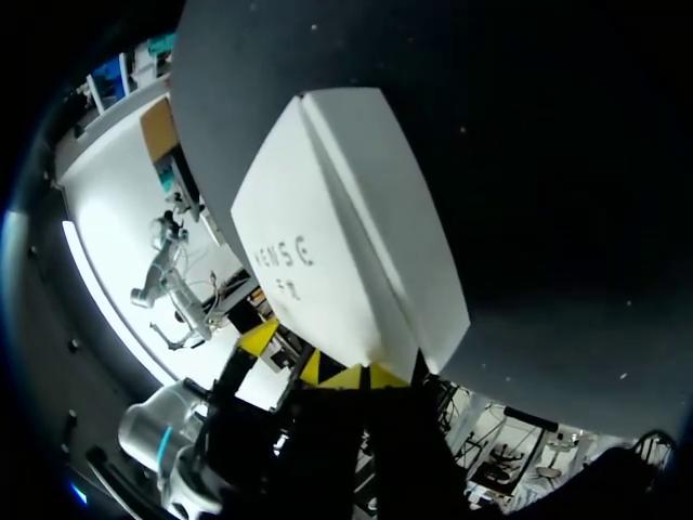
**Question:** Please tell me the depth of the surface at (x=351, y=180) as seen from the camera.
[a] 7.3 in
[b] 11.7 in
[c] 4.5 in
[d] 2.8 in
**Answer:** [d]

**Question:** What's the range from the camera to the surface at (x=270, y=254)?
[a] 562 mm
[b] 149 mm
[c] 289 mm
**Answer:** [b]

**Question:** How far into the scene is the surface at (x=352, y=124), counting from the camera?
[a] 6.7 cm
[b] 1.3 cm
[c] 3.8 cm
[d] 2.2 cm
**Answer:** [a]

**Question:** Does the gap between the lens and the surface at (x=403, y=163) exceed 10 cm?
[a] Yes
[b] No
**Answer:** [b]

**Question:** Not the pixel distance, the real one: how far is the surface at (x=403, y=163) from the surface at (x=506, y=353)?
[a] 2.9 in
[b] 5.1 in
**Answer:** [b]

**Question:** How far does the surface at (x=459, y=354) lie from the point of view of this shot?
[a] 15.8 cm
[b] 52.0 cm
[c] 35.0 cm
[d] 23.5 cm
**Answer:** [a]

